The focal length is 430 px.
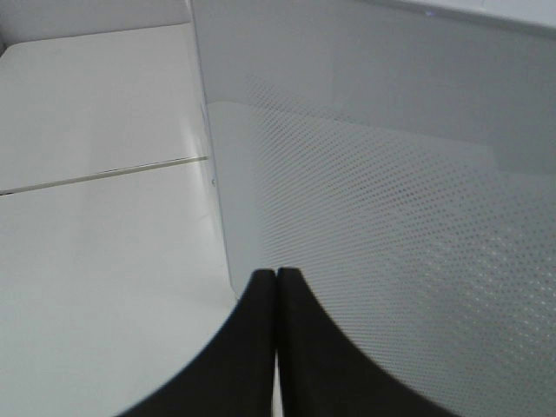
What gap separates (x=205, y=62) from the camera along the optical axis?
8.72 inches

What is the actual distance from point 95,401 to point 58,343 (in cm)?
6.8

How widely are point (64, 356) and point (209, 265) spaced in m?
0.134

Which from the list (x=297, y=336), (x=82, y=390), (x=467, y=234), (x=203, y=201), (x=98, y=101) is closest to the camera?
(x=297, y=336)

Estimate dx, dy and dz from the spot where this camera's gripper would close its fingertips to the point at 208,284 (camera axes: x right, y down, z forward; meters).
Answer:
(-0.061, 0.053, 0.260)

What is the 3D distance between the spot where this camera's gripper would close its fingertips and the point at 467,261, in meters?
0.071

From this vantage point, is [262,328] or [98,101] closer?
[262,328]

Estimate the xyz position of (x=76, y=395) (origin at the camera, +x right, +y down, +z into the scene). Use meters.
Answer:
(-0.143, 0.147, 0.308)

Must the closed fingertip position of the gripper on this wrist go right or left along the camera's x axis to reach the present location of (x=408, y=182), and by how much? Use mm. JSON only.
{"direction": "right", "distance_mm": 47}

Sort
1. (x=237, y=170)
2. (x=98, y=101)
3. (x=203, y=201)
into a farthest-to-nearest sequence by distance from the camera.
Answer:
(x=98, y=101), (x=203, y=201), (x=237, y=170)

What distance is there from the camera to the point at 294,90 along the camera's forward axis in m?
0.179

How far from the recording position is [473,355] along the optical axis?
166 millimetres

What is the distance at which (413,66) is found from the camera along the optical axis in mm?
132

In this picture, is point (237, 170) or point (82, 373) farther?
point (82, 373)

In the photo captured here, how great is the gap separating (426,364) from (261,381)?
0.147m

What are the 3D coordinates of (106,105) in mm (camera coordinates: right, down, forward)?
(-263, -130, 667)

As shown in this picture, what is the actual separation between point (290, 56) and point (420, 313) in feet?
0.386

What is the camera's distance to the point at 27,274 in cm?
41.1

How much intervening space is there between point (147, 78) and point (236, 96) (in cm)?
57.1

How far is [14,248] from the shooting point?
0.444 meters

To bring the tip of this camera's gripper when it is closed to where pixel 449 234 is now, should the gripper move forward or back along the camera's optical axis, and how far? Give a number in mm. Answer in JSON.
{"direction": "forward", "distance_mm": 28}

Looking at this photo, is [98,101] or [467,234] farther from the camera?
[98,101]

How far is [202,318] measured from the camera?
35.2 cm

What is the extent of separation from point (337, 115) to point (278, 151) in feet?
0.160

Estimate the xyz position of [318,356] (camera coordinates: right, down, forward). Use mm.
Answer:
(7, 29, 75)

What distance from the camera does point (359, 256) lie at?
0.194 metres

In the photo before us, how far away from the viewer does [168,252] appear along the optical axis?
1.374 feet
